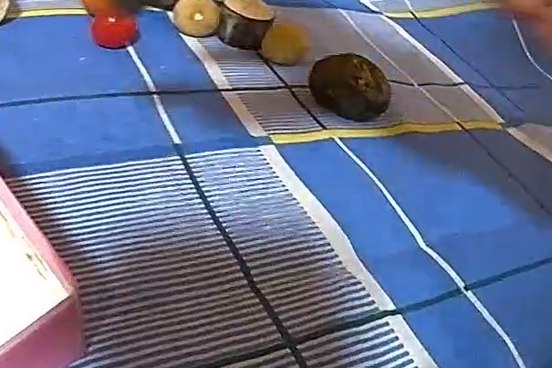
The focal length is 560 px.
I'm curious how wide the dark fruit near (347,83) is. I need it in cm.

Just about 4.6 cm.

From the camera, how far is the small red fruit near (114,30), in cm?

Maybe 26.5 cm.

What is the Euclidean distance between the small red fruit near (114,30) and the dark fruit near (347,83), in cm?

They're about 13.2 cm apart.

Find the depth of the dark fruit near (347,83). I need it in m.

Somewhere near 0.283 m.

